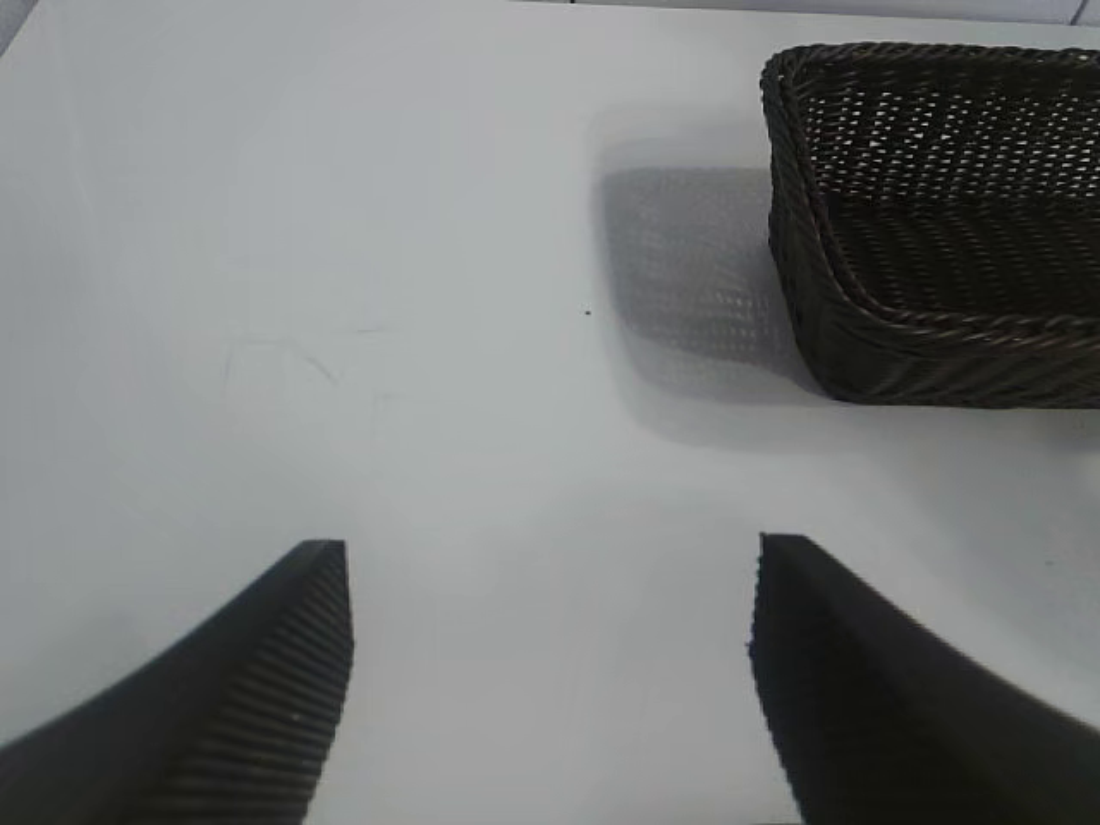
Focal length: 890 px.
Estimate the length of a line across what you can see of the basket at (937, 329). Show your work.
Real size ≈ 18.7 cm
Edge pixels: (929, 45), (929, 404)
Size in the image = 404 - 45 = 359 px
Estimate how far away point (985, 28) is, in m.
0.68
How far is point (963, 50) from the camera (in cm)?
46.6
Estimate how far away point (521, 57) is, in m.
0.61
